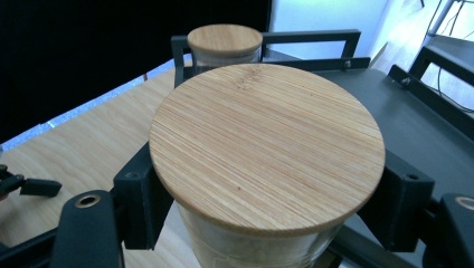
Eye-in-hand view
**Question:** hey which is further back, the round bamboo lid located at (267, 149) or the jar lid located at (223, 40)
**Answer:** the jar lid

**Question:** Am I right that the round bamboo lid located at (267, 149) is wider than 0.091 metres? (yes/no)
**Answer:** no

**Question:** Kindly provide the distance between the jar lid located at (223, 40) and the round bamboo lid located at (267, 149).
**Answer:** about 6.9 inches

